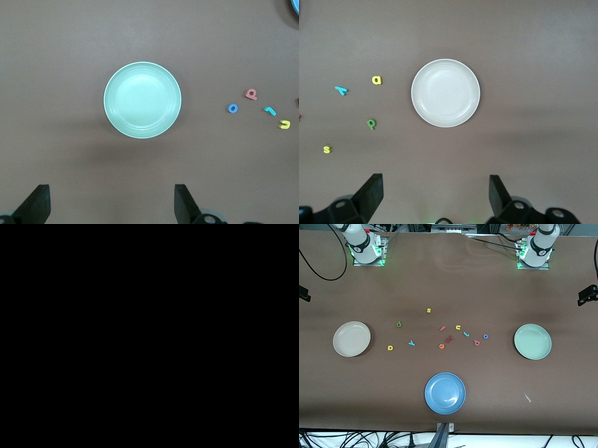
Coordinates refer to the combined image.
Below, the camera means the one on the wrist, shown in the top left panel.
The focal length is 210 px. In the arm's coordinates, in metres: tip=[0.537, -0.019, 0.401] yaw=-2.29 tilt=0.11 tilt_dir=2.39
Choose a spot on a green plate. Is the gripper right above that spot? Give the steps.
Green plate: at (142, 100)
Where the gripper would land: (122, 102)
Gap right in the image ≈ 0.052 m
Gap up in the image ≈ 0.004 m
Image right, in the arm's axes = (cos(yaw), sin(yaw)) = (cos(-2.29), sin(-2.29)) = (-0.659, -0.752)
Image up, in the arm's axes = (-sin(yaw), cos(yaw)) = (0.752, -0.659)
Move = gap right × image right + gap up × image up = 0.052 × (-0.659, -0.752) + 0.004 × (0.752, -0.659) = (-0.031, -0.042) m
Target = tip + move = (0.537, -0.019) + (-0.031, -0.042) = (0.506, -0.061) m
Length of the move = √((-0.031)² + (-0.042)²) = 0.052 m
Lined up (within 0.02 m)? 0.052 ≥ 0.02, so no
